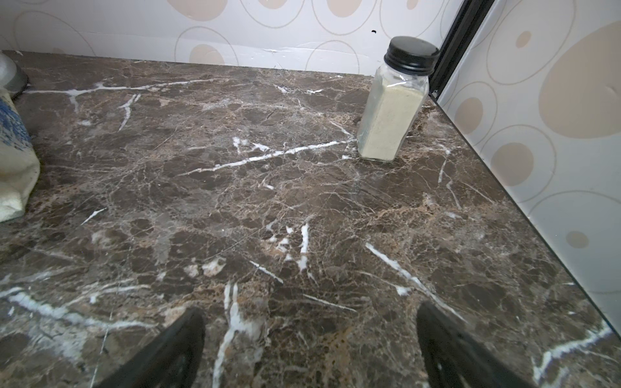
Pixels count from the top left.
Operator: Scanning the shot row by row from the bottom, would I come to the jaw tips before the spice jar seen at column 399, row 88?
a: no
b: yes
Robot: b
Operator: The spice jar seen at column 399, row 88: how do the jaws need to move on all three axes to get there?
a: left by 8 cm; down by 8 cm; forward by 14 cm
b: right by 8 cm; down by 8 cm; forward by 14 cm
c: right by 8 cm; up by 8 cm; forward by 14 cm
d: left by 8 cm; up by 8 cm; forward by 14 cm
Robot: c
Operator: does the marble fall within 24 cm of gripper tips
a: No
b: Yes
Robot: b
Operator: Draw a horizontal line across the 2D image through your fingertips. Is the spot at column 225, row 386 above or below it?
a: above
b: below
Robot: b
